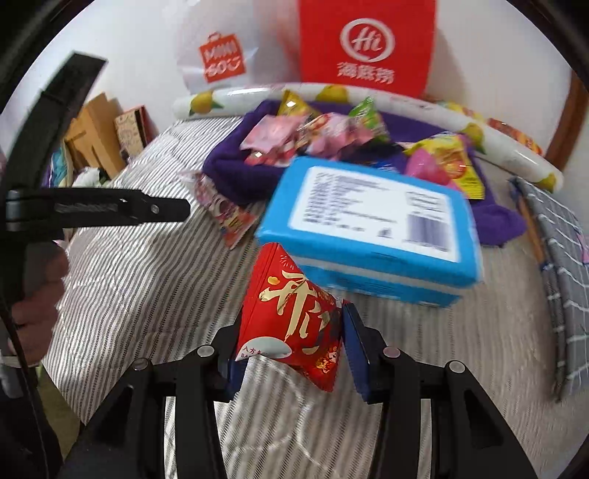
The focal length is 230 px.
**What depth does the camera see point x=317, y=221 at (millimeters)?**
141 mm

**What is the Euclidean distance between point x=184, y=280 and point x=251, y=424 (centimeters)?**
13.3 cm

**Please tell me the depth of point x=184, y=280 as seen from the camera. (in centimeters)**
18.4 cm

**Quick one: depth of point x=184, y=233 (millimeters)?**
216 mm

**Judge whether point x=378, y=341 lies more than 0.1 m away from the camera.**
no

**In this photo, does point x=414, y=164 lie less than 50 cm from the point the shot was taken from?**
yes

